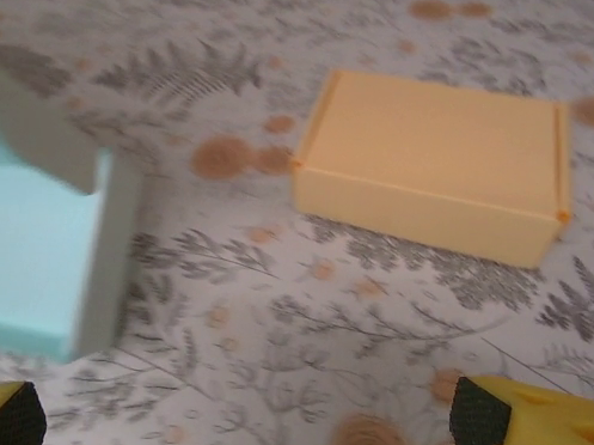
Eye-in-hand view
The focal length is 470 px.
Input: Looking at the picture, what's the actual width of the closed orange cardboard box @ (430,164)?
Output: Around 6 in across.
